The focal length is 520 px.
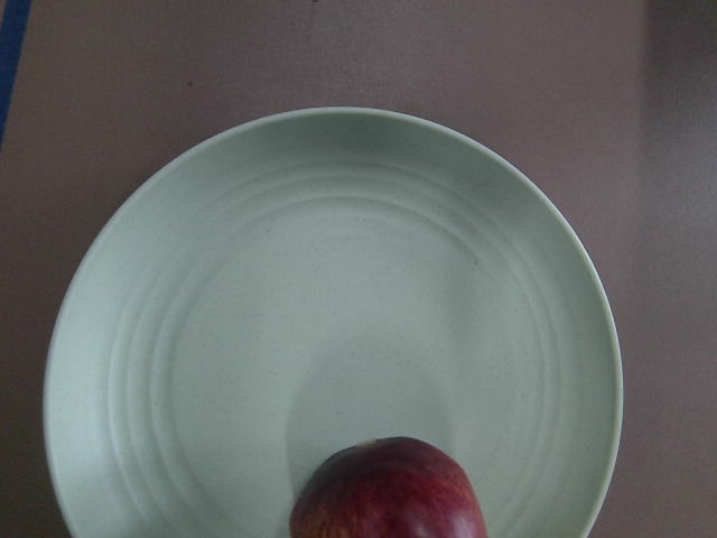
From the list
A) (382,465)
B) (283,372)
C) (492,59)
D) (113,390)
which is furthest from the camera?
(492,59)

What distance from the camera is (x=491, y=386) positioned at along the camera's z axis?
0.233 meters

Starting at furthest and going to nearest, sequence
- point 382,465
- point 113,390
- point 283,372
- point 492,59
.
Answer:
point 492,59 → point 283,372 → point 113,390 → point 382,465

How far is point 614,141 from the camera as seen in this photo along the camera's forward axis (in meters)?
0.255

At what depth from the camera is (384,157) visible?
8.72 inches

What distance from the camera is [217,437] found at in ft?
0.708

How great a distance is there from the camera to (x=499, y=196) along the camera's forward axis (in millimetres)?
223

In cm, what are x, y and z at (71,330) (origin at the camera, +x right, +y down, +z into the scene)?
(-10.6, 2.3, 19.0)

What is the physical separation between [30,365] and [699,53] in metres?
0.350

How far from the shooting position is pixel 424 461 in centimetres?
19.0

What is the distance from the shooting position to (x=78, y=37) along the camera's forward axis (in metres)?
0.224

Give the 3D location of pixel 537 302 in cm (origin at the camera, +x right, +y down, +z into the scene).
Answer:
(7.9, 1.5, 23.0)

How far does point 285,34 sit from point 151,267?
0.396ft

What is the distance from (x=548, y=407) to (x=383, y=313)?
0.276ft

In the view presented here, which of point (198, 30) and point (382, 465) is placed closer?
point (382, 465)

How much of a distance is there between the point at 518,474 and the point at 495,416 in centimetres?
2.6

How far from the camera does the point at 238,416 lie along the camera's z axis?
8.57 inches

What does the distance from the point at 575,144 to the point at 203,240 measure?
0.593 feet

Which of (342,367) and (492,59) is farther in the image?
(492,59)

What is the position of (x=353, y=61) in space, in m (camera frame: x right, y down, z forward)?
(-0.003, -0.095, 0.240)

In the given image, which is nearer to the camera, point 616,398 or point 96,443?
point 96,443

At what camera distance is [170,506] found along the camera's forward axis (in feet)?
0.678

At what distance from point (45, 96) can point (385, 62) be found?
0.491 ft
